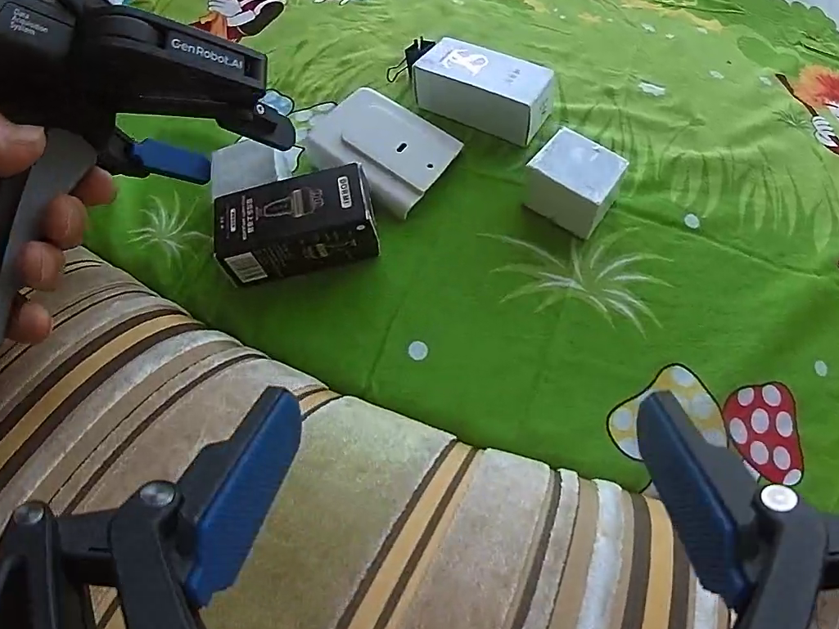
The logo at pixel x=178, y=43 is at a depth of 151 millimetres.
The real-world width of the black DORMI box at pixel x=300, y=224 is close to 50 millimetres.
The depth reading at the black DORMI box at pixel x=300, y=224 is 238 millimetres.
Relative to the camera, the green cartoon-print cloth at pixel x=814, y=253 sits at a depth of 274 millimetres.
